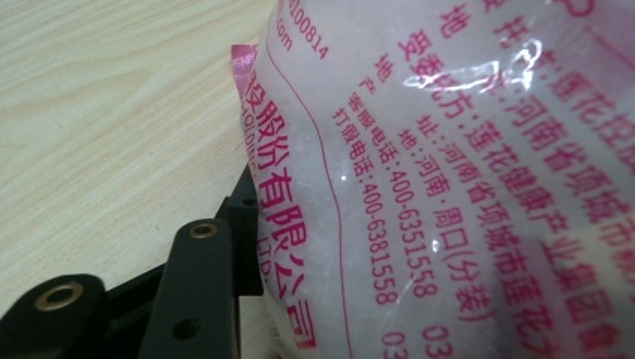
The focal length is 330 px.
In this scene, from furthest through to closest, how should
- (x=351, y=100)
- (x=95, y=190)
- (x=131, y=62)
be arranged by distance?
(x=131, y=62), (x=95, y=190), (x=351, y=100)

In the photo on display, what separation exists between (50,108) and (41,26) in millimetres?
55

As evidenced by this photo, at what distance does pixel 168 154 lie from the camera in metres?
0.12

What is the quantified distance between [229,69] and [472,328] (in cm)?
13.3

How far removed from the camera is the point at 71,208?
0.361 ft

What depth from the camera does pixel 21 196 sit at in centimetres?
11.1

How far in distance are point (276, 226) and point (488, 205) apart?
0.148 feet

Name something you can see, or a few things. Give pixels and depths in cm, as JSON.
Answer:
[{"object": "pouch", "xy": [463, 172], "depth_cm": 5.8}]

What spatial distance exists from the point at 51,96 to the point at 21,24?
0.05 metres

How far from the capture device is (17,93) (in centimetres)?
13.3

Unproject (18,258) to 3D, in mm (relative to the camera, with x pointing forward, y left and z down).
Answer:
(101, 94, 25)

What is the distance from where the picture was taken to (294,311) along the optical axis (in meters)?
0.07

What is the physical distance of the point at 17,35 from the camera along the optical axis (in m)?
0.15

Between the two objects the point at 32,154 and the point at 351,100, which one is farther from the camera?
the point at 32,154

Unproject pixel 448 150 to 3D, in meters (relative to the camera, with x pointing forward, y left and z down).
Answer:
(0.060, -0.025, -0.005)

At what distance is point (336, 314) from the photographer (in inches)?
2.50

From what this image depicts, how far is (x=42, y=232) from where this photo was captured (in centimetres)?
10.6

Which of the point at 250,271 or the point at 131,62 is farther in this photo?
the point at 131,62
